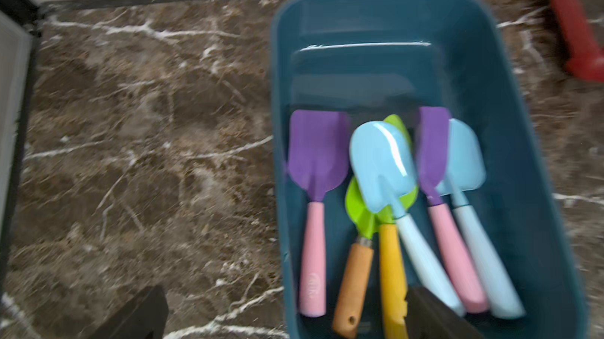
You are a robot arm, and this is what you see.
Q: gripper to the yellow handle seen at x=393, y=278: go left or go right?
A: right
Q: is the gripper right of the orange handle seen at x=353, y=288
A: no
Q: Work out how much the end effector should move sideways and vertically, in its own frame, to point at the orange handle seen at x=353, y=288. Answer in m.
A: right 0.069 and down 0.136
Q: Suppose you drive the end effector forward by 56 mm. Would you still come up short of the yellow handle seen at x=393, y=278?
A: yes
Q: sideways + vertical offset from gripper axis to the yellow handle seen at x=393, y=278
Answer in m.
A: right 0.107 and down 0.124
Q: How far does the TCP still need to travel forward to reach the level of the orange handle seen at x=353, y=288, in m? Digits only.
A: 0.106
